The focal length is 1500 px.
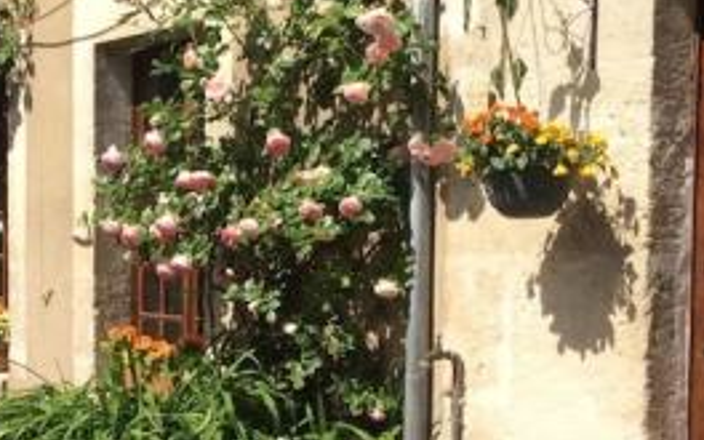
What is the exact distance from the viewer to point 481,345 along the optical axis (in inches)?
223

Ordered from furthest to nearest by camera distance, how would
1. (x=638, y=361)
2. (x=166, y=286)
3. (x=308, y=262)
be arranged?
(x=166, y=286)
(x=308, y=262)
(x=638, y=361)

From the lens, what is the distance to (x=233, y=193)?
6.30 m

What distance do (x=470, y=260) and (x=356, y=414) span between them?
0.83m

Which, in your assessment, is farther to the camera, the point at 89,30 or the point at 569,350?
the point at 89,30

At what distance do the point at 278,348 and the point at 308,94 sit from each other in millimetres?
1068

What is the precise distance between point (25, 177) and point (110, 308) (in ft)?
3.68

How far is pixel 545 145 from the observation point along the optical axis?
5092 millimetres

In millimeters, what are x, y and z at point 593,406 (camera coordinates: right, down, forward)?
(819, 638, 5195)

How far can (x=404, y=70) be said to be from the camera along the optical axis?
582cm

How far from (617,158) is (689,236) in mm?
348

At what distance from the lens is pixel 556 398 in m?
5.34

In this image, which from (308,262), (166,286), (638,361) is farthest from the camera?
(166,286)

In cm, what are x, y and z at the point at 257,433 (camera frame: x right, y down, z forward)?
(-36, 82, 578)

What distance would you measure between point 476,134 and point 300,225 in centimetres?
98

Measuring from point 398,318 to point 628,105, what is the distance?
141 centimetres

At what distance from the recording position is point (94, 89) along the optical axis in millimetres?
8053

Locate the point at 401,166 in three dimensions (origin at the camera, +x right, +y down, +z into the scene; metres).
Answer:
(0.19, -0.21, 5.97)

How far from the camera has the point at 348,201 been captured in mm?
5755

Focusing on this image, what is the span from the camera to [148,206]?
6640mm

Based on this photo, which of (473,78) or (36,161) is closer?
(473,78)

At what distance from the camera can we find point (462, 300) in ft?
18.8

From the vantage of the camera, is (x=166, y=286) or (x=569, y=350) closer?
(x=569, y=350)
